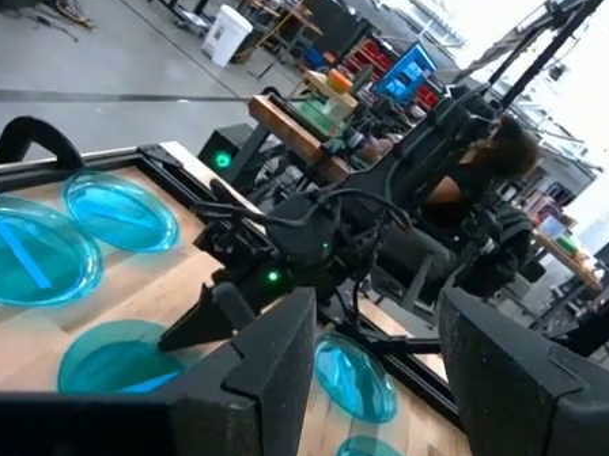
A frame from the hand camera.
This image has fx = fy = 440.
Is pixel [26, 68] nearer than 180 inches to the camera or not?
yes
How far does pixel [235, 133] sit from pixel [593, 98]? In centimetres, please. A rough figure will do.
416 centimetres
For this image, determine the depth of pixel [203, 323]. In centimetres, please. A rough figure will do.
45 centimetres
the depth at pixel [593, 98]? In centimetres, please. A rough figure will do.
455 centimetres
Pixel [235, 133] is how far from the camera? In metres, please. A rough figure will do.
2.58 metres
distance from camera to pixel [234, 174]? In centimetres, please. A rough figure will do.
222 centimetres
